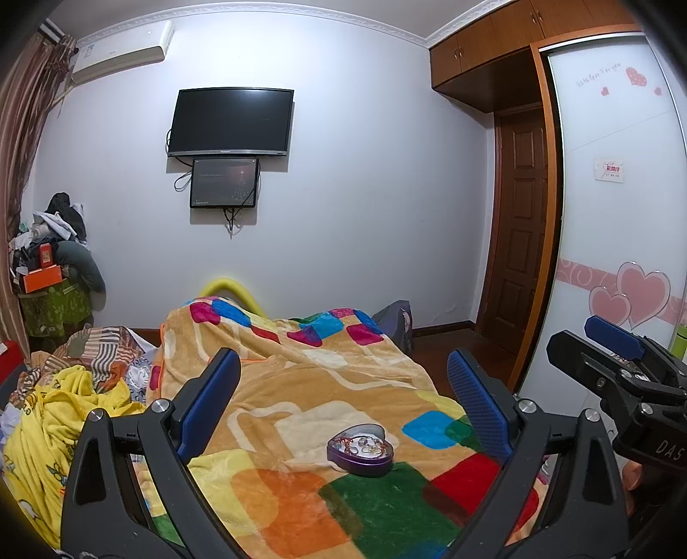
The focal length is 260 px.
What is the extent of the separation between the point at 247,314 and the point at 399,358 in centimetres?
54.6

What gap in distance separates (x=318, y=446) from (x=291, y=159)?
58.25 inches

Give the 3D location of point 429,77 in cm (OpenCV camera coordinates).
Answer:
(67.5, -157.9, 157.2)

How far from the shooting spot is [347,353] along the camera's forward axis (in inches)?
32.99

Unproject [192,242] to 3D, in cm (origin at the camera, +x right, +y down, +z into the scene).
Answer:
(-89.4, -20.5, 136.1)

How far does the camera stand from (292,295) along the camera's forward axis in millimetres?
1646

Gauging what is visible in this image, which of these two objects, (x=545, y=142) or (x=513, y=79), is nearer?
(x=513, y=79)

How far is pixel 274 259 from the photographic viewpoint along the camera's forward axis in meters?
1.557

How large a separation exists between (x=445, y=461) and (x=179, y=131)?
1.748 m

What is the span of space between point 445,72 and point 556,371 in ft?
6.663

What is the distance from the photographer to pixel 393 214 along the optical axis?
1.742m

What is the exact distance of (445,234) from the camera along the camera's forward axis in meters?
1.928

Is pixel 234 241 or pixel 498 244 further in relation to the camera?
pixel 498 244

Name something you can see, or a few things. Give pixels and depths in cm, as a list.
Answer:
- heart-shaped purple tin [360, 449]: 34.1 cm
- patchwork blanket [300, 387]: 49.1 cm

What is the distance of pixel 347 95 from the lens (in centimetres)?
144.1

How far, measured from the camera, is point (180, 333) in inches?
25.94

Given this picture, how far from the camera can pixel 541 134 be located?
1.341m

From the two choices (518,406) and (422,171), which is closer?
(518,406)
